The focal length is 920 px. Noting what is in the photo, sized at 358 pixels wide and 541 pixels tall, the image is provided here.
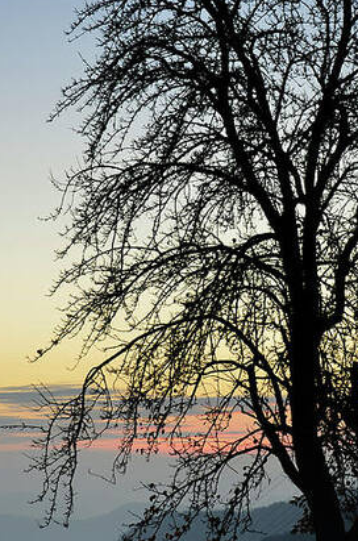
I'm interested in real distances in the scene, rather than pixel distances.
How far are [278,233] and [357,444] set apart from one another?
400 centimetres

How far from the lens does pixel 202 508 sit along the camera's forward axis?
15169 millimetres

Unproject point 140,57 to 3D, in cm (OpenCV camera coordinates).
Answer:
(-66, -366, 1581)

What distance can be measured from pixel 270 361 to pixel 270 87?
16.1ft

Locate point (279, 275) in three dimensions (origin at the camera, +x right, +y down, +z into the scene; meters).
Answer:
(1.82, 0.09, 16.48)

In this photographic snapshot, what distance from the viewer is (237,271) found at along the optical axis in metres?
15.7

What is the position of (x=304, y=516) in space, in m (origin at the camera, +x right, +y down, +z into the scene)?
(2.37, 4.65, 17.21)

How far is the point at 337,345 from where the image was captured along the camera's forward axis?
16.1 m

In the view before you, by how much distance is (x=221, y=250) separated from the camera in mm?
15891

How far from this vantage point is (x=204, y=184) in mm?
16064

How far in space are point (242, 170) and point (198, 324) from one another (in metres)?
3.05

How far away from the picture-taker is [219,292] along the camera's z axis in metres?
15.4

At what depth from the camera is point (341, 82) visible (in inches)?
637

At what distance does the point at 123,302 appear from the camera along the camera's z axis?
15.3 metres

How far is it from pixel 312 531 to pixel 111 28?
33.1ft

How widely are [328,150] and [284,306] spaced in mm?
2899

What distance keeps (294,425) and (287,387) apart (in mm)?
745

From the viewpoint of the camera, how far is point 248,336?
1622cm
